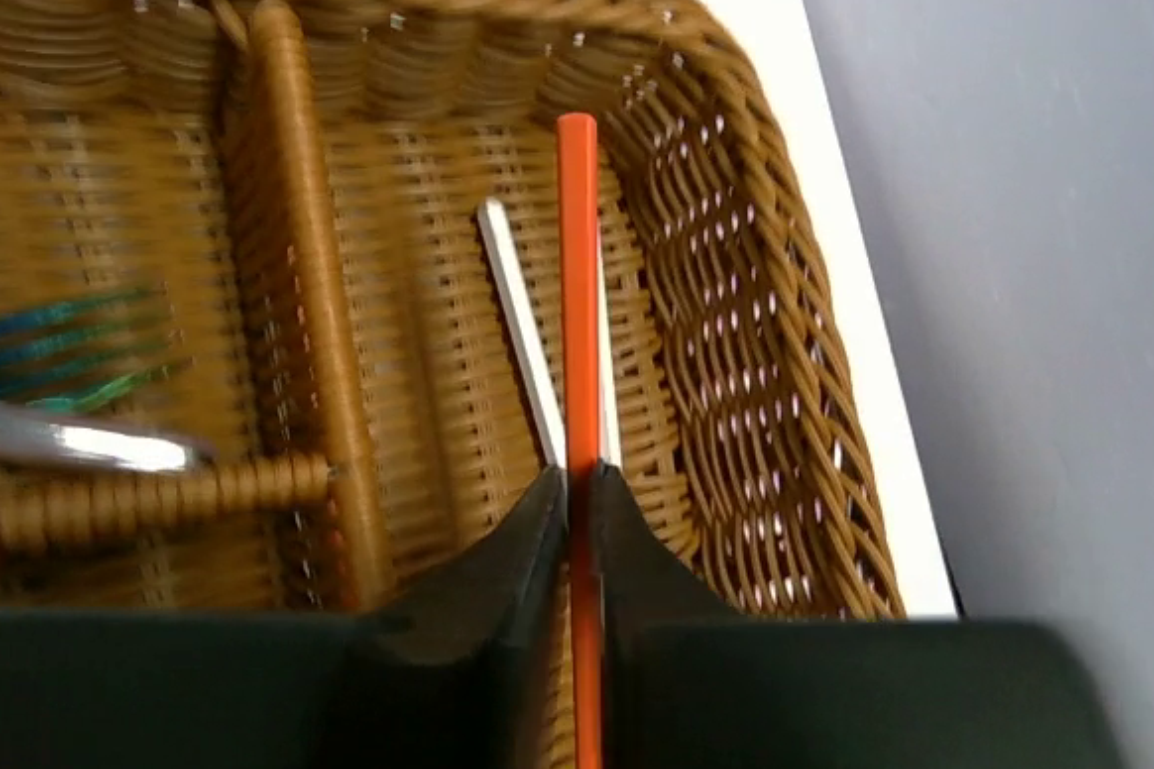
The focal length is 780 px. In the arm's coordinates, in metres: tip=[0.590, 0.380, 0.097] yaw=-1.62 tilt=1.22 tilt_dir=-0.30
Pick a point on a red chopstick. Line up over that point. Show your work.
Red chopstick: pixel (576, 127)
Going straight down, the gripper lands at: (580, 482)
Error right in the picture ≈ -0.022 m
Error up in the picture ≈ 0.052 m
Picture right, in the arm's axes = (cos(yaw), sin(yaw)) = (cos(-1.62), sin(-1.62)) = (-0.049, -0.999)
Picture up, in the arm's axes = (-sin(yaw), cos(yaw)) = (0.999, -0.049)
Move = error right × picture right + error up × picture up = -0.022 × (-0.049, -0.999) + 0.052 × (0.999, -0.049) = (0.053, 0.019) m
Goal = tip + move = (0.590, 0.380) + (0.053, 0.019) = (0.643, 0.399) m
Distance to move = √(0.053² + 0.019²) = 0.056 m
Lined up before the move (within 0.02 m)? 0.056 ≥ 0.02, so no
